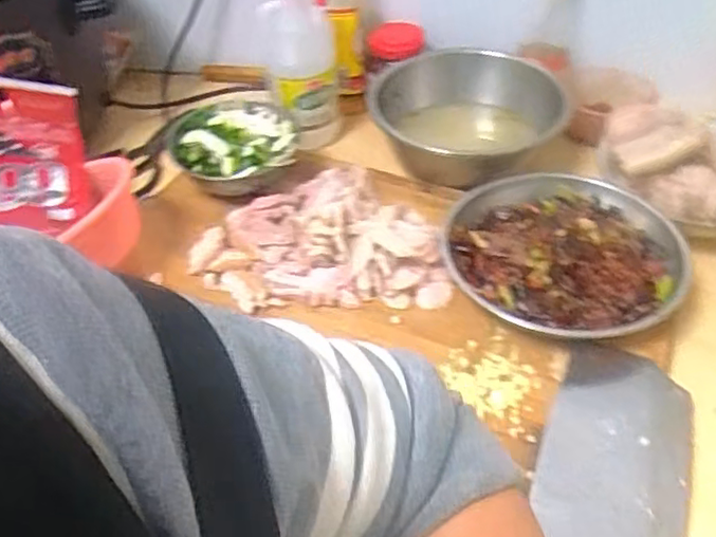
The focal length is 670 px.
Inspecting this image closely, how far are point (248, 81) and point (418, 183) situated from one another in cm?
32.3

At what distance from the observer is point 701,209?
2.224ft

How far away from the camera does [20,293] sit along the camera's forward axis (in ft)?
0.562

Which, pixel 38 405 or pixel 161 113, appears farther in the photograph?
pixel 161 113

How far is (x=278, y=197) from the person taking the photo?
0.720 m

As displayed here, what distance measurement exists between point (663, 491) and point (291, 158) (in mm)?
474

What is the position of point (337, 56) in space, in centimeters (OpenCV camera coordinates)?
(-2.7, -28.1, 88.9)

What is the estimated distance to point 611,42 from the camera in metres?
1.005

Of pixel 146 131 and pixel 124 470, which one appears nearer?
pixel 124 470

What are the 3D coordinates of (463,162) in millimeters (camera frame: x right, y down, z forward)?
(116, -117, 740)

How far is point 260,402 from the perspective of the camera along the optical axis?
8.98 inches

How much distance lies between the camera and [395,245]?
0.650 meters

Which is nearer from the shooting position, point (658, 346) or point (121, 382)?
point (121, 382)

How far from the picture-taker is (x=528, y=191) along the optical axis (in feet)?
2.369

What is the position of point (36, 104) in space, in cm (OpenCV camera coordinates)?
(-35.4, -18.1, 74.0)

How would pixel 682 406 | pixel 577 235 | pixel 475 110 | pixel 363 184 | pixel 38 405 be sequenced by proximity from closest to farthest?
pixel 38 405 → pixel 682 406 → pixel 577 235 → pixel 363 184 → pixel 475 110

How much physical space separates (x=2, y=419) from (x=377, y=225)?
0.517m

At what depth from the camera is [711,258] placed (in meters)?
0.707

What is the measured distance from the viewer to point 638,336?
0.616m

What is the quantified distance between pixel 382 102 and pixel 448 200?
19.5 centimetres

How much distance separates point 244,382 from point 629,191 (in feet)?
1.915

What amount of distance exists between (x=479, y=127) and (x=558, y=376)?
1.271 ft

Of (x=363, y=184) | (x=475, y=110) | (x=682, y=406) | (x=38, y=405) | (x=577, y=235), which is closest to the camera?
(x=38, y=405)
